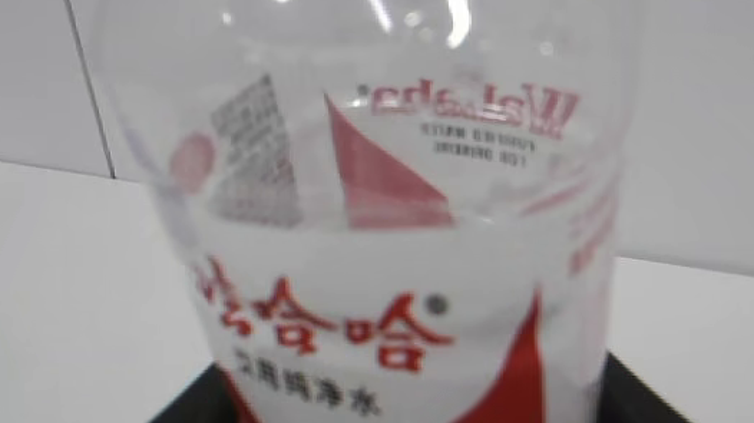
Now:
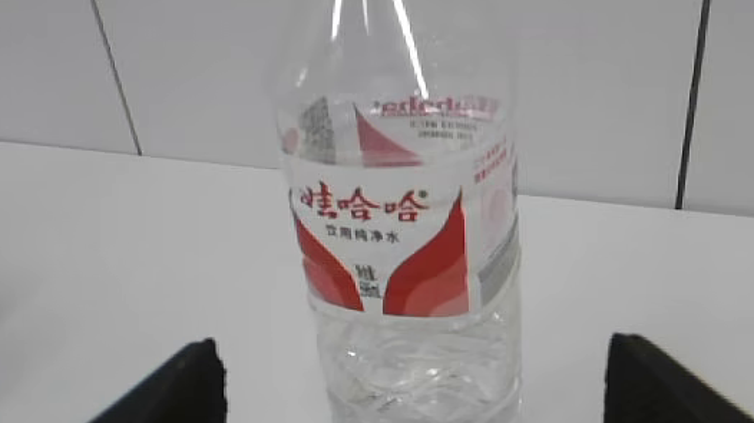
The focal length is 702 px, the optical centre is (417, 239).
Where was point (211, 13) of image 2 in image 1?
[196, 6]
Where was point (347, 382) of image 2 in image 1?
out of view
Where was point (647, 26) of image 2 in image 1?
out of view
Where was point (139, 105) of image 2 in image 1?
[111, 118]
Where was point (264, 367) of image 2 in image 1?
out of view
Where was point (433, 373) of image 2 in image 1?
out of view
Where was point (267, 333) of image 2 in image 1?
out of view
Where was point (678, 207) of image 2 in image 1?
out of view
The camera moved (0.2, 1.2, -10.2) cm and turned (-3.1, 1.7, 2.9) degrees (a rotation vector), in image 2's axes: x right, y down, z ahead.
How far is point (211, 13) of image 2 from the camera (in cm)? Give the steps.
In image 1: (196, 6)
Lens distortion: small
Without the rotation = (196, 6) rotated by (3.1, -1.7, -2.9) degrees = (155, -27)
Parallax in x = 155 - 211 = -56 px
Pixels from centre = 155 - 417 = -262 px
Depth = (focal length * move right - pixels from centre * move ahead) / parallax = (702 * 0.2 - (-262) * (-10.2)) / (-56) = (140.4 - 2672.4) / (-56) = -2532 / (-56) = 45.2 cm
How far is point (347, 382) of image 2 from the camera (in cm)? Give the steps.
In image 1: out of view, so can't triangulate
Depth by eye ≈ 21.0 cm
